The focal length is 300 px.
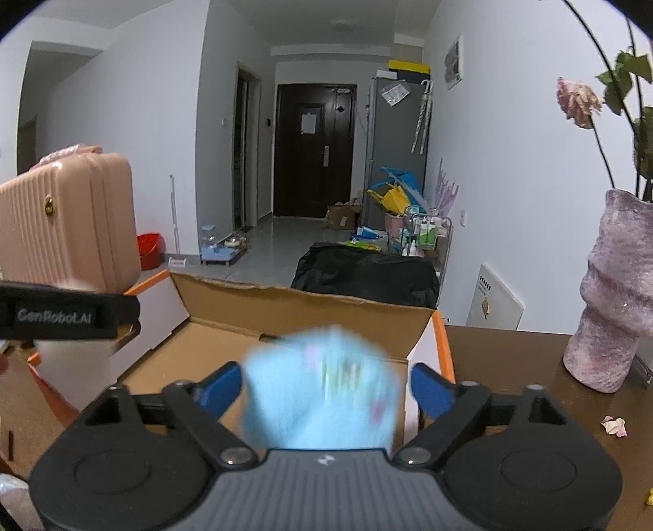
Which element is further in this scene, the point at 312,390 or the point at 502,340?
the point at 502,340

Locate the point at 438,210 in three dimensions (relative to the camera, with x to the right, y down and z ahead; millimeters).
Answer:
(795, -605, 2010)

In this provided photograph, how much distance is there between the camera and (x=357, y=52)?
322.1 centimetres

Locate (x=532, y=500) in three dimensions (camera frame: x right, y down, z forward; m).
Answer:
(0.037, 0.037, 0.036)

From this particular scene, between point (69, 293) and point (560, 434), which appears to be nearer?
point (560, 434)

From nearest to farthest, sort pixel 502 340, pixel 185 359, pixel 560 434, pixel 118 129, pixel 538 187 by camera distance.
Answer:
pixel 560 434
pixel 185 359
pixel 502 340
pixel 538 187
pixel 118 129

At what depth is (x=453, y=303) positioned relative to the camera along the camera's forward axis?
5.207 feet

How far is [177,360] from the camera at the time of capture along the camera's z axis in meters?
0.305

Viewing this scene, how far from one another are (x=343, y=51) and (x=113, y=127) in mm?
3127

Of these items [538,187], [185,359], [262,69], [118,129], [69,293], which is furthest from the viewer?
[262,69]

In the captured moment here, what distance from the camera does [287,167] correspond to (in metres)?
4.322

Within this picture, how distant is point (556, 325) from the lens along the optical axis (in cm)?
64.8

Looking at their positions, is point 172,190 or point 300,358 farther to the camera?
point 172,190

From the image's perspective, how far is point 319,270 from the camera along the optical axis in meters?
1.099

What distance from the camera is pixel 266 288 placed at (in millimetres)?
330

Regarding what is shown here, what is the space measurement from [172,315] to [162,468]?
34.4 cm

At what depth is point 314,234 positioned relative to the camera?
12.294ft

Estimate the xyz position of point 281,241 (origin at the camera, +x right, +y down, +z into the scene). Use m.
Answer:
(-0.528, -0.616, 3.428)

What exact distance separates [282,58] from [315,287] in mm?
4277

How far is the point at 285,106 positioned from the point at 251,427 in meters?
4.798

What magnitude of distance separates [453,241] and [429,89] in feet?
5.311

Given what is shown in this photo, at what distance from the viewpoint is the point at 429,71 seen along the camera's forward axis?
2182 mm

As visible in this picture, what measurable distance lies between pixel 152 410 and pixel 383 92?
2921 millimetres
